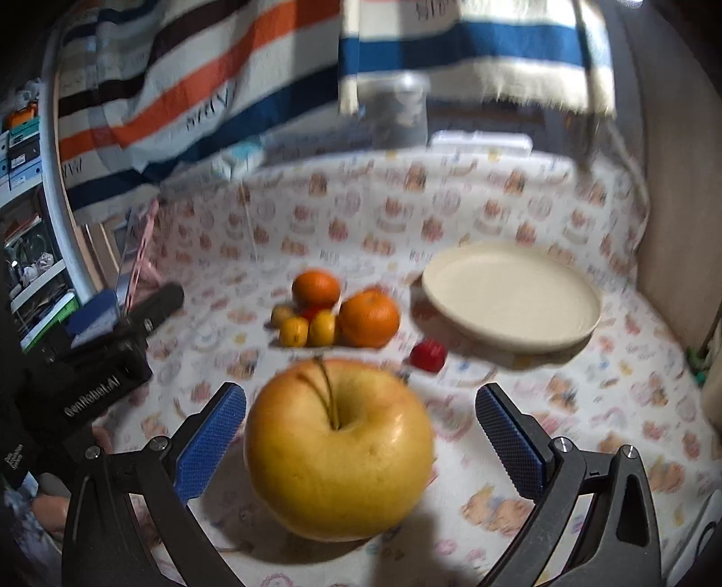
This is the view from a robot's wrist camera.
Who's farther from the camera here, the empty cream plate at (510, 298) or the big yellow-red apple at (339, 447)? The empty cream plate.
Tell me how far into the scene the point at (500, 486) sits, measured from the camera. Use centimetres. About 11.7 centimeters.
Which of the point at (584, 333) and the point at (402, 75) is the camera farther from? The point at (402, 75).
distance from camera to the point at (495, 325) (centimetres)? About 23.0 centimeters.
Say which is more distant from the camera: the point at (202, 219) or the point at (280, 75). The point at (202, 219).
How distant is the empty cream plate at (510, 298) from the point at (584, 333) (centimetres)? About 9.8 centimeters.
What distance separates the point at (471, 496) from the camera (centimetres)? About 11.7 centimeters.
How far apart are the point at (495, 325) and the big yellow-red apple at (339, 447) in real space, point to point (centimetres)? About 19.4 centimeters.
